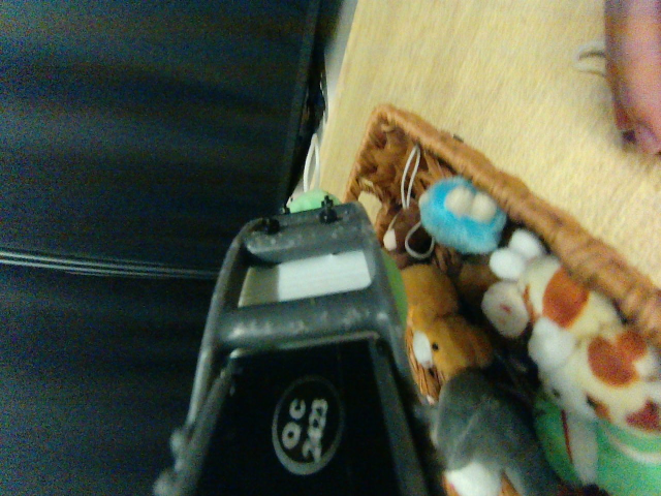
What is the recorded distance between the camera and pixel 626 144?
0.13 m
